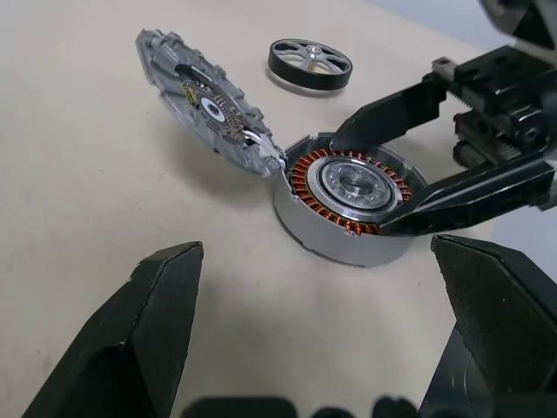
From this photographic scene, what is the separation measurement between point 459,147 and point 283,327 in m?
0.14

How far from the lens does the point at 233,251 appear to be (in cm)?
18.3

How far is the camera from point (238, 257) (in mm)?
181

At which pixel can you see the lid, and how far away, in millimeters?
(204, 100), 178 millimeters

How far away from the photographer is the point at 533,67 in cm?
14.8

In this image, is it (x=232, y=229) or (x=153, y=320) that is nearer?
(x=153, y=320)

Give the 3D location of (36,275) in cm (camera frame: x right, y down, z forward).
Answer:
(-10.9, 2.9, 15.3)

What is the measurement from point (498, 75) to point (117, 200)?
20.1 cm

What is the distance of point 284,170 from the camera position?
0.639ft

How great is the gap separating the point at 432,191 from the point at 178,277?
11.7cm

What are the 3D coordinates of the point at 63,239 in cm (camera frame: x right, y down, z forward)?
(-10.6, 1.3, 16.9)

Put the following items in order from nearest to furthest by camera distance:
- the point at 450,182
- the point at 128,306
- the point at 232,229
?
the point at 128,306, the point at 450,182, the point at 232,229

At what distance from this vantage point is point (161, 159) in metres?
0.22

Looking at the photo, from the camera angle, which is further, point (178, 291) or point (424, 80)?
point (424, 80)

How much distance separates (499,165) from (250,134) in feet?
0.39

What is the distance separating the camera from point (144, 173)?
8.28 inches

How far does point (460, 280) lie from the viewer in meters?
0.09

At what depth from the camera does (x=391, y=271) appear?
7.68 inches
